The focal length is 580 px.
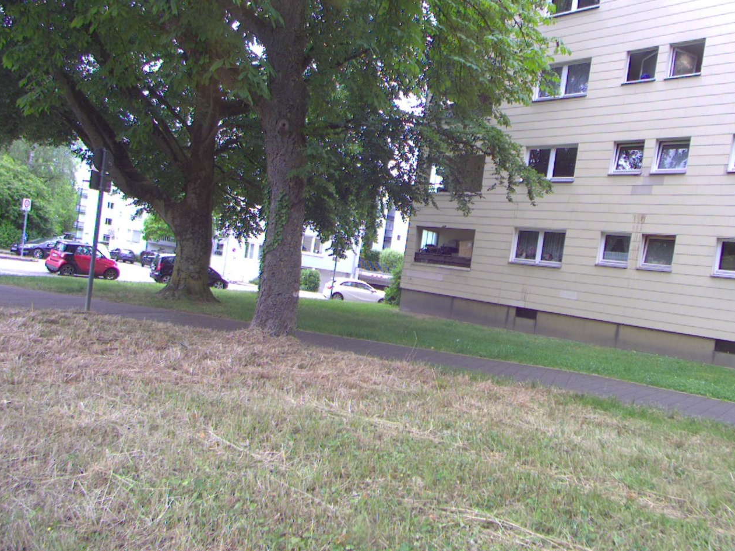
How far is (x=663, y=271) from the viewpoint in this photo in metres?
15.4

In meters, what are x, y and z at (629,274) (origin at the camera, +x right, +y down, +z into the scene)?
(7.59, -0.02, 16.12)

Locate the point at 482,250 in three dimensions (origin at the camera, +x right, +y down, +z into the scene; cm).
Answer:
(407, -86, 2000)

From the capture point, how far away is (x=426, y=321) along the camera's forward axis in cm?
1880

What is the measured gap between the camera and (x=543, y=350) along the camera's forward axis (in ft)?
45.2

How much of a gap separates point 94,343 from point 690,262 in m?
14.3

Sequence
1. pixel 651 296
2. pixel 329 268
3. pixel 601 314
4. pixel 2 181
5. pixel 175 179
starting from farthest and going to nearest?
pixel 329 268 > pixel 2 181 > pixel 175 179 > pixel 601 314 > pixel 651 296

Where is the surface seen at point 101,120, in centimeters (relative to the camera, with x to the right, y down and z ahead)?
(-697, -392, 1593)

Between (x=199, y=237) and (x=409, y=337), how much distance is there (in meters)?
6.60

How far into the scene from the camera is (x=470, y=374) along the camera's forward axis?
8.08 metres

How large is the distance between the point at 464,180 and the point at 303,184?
22.6ft

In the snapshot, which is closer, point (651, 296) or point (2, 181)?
point (651, 296)

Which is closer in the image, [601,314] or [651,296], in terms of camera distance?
[651,296]

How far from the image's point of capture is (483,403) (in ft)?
19.4

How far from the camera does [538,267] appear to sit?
18.3 meters

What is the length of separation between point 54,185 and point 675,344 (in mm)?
48182

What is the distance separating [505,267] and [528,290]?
1.17 m

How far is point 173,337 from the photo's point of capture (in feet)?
26.3

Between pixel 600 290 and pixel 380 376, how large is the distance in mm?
12229

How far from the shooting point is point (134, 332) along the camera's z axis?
329 inches

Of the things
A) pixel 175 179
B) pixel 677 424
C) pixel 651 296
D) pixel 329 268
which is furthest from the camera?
pixel 329 268

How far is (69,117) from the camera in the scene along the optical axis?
17044 millimetres
